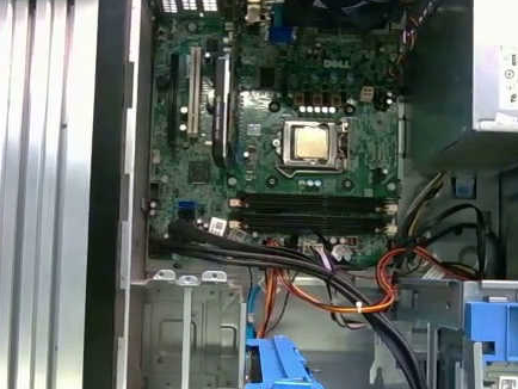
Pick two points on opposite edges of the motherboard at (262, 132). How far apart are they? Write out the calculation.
Physical size ≈ 24.1 cm
Endpoints: (153, 128), (398, 139)
Size in pixels = sqrt((398 - 153)^2 + (139 - 128)^2) = 245 px
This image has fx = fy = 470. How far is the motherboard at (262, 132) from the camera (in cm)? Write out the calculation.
Depth = focal length * physical size / size in pixels = 470 * 24.1 / 245 = 46.2 cm
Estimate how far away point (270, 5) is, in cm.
44.4
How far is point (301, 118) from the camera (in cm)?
46.4
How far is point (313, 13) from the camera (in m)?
0.407
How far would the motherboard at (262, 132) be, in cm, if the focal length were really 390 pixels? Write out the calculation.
Depth = focal length * physical size / size in pixels = 390 * 24.1 / 245 = 38.4 cm
